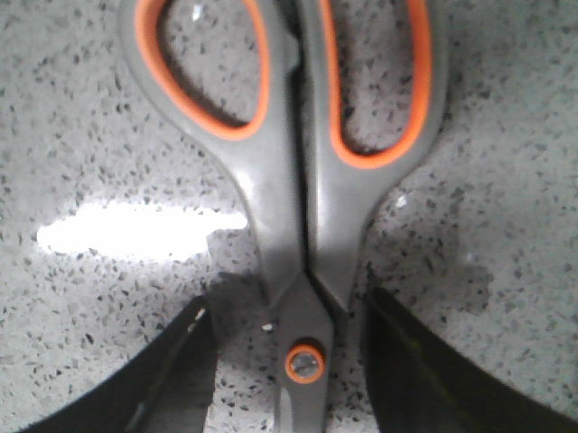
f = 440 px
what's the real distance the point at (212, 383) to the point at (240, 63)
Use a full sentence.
The distance from the point at (212, 383) to the point at (240, 63) is 8.2 cm.
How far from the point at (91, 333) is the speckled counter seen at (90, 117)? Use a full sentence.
Taking depth into account, the speckled counter seen at (90, 117) and the point at (91, 333) are 6.1 cm apart.
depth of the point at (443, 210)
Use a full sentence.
The range from the camera to the point at (443, 210) is 12.1 cm.
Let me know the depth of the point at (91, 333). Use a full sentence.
The image puts the point at (91, 333) at a depth of 12.9 cm.
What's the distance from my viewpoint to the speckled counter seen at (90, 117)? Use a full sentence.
The image puts the speckled counter seen at (90, 117) at a depth of 12.0 cm.
